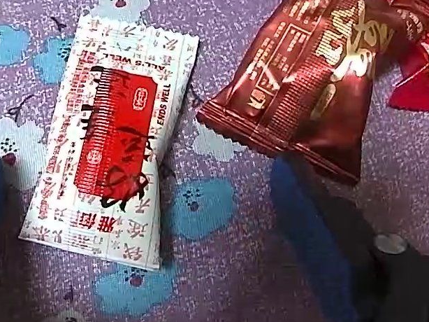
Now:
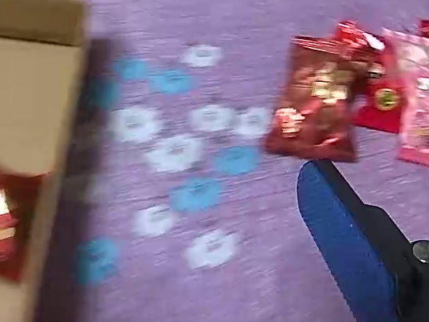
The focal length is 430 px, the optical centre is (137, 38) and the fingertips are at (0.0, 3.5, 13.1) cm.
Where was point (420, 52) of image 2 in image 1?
out of view
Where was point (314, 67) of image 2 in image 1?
[326, 1]
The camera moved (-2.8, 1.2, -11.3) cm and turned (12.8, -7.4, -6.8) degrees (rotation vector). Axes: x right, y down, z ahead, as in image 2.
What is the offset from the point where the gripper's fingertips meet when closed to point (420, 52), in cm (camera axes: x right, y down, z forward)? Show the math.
Same point in image 1: out of view, so can't triangulate
Estimated depth ≈ 23.2 cm
Right of the camera ≈ 18.2 cm
Down from the camera ≈ 0.9 cm
Offset = (right, down, depth) − fingertips = (18.2, 0.9, 23.2) − (0.0, 3.5, 13.1) = (18.2, -2.6, 10.1) cm
Between the fingers? no
